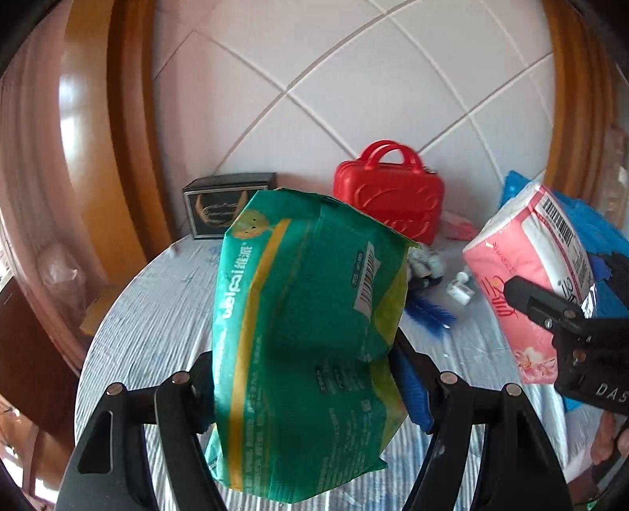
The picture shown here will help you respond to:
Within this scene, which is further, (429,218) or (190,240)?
(190,240)

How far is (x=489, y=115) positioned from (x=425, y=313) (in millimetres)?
748

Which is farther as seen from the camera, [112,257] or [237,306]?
[112,257]

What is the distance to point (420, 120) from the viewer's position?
0.637 m

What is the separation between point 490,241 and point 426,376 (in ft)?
0.322

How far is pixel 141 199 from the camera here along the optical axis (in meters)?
0.643

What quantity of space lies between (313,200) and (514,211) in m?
0.121

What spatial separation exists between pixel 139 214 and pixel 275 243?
0.839 meters

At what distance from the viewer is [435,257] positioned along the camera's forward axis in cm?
51.8

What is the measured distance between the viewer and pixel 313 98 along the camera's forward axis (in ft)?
2.006

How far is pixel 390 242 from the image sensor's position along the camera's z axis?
10.6cm

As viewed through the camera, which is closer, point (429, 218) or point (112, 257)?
point (429, 218)

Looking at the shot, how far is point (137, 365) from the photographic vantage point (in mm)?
343

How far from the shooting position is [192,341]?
1.343 feet

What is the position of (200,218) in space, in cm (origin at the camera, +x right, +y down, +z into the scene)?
(-34.5, -11.5, 67.9)

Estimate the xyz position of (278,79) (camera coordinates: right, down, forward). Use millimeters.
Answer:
(-102, -519, 572)

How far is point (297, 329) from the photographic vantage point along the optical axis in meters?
0.078

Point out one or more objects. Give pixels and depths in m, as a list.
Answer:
- dark gift box [227, 204]: 0.657 m
- round table [155, 315]: 0.454 m
- small white bottle [460, 289]: 0.503 m
- red case [389, 201]: 0.577 m
- green packet [309, 339]: 0.080 m
